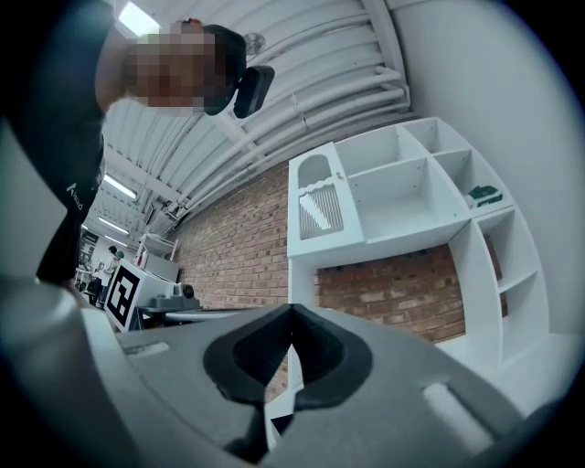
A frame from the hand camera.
What's the depth to the point at (280, 200)? Measure in mm.
1292
Point to the brick wall.
(239, 239)
